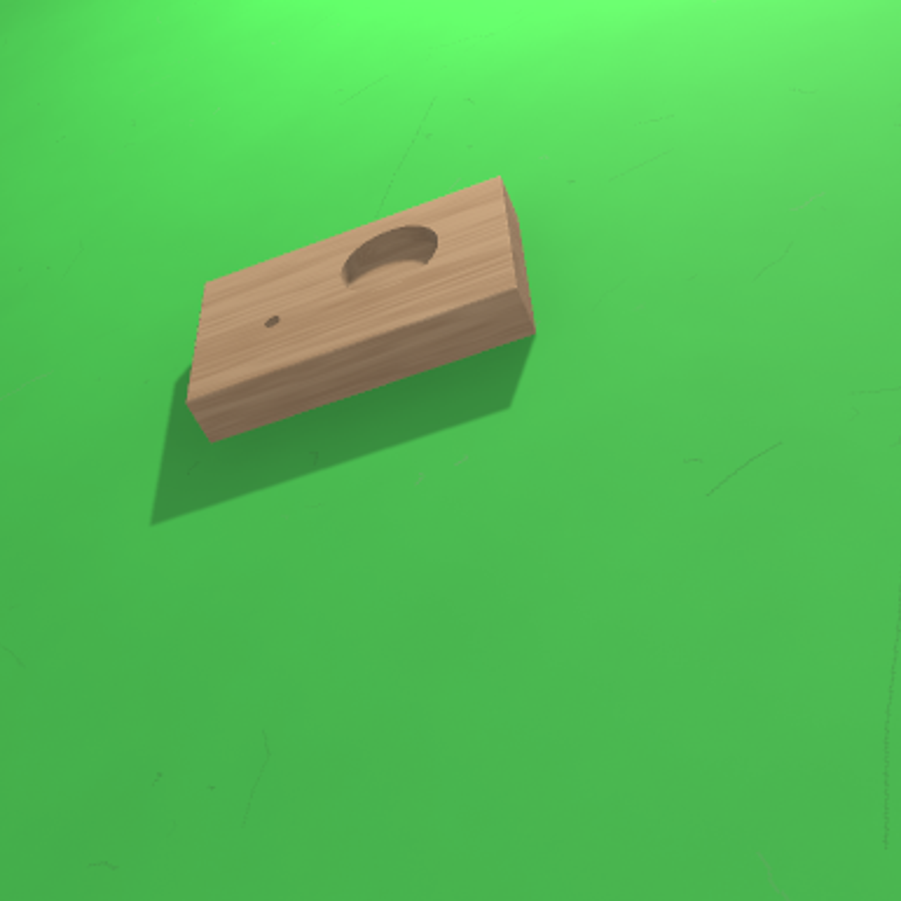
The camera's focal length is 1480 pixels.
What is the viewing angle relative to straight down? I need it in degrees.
53
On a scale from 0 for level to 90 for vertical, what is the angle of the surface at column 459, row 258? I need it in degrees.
0
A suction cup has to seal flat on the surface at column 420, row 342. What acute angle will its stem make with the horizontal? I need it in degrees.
0
